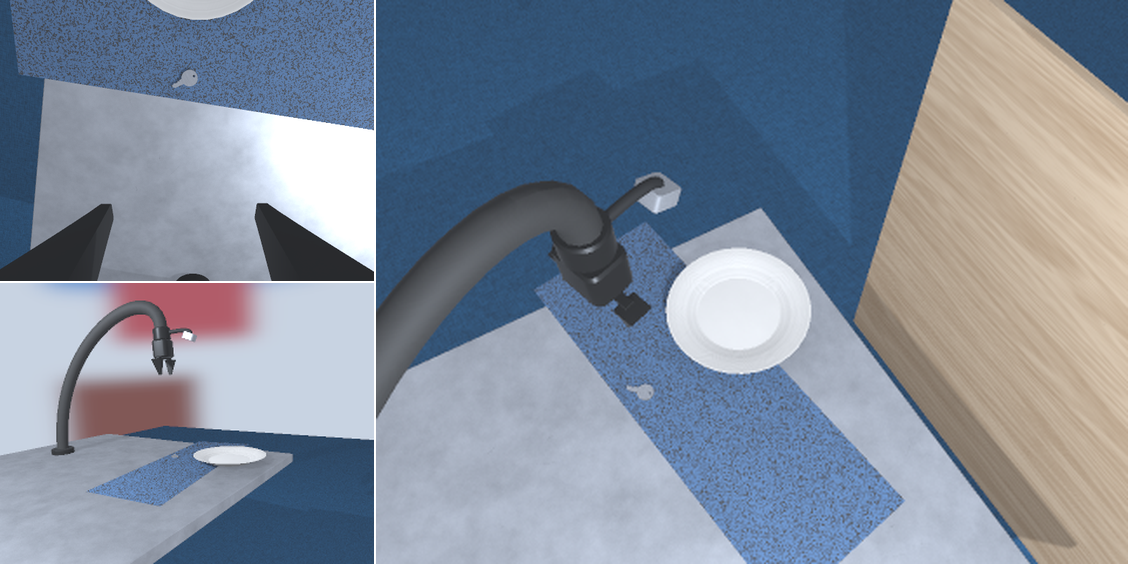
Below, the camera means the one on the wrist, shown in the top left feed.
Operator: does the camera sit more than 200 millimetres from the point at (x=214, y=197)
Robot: yes
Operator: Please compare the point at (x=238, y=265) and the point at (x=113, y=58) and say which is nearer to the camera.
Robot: the point at (x=113, y=58)
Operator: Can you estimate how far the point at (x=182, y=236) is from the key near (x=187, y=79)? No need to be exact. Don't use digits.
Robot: three hundred forty millimetres
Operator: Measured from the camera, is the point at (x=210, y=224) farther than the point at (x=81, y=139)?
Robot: yes
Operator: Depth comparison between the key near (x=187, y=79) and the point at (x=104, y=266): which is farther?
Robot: the point at (x=104, y=266)
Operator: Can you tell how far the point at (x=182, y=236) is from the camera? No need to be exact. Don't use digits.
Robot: five hundred thirty-seven millimetres
